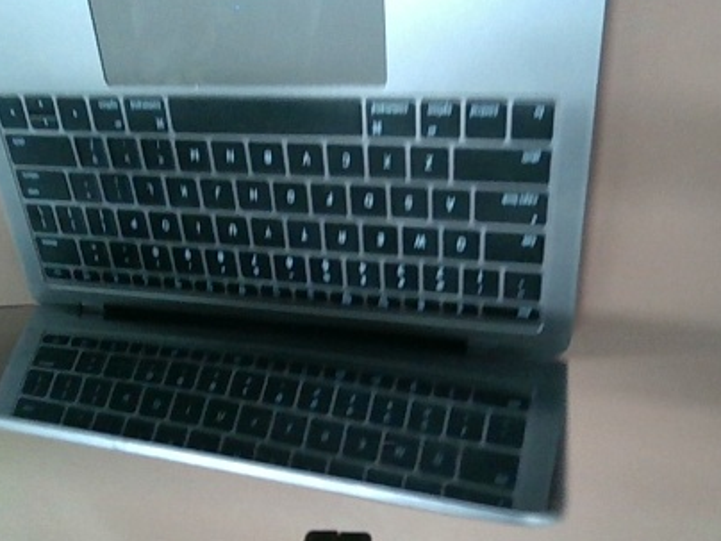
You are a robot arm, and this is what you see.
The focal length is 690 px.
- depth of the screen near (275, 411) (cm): 30.6
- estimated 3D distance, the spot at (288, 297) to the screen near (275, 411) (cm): 6.5
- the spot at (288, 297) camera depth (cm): 34.9
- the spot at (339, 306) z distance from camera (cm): 34.2
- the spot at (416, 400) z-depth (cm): 30.2
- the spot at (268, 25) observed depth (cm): 29.7
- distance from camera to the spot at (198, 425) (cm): 30.2
